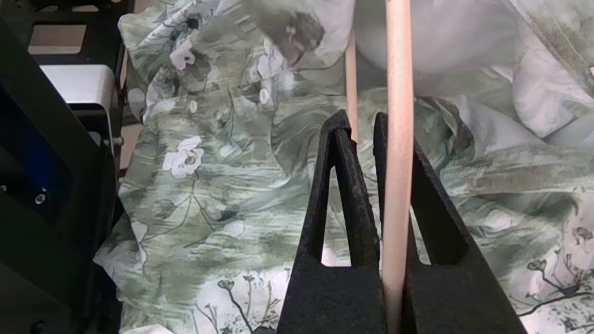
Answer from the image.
Could you tell me how far apart the shirt seen at x=220, y=198 and the surface at x=509, y=216 really are? Don't use digits.

Nine inches.

How much more remote from the camera is the shirt seen at x=220, y=198 than the surface at x=509, y=216? Don't use digits.

Four inches.

Say the depth of the surface at x=152, y=197. Don't use digits.

Sixteen inches.

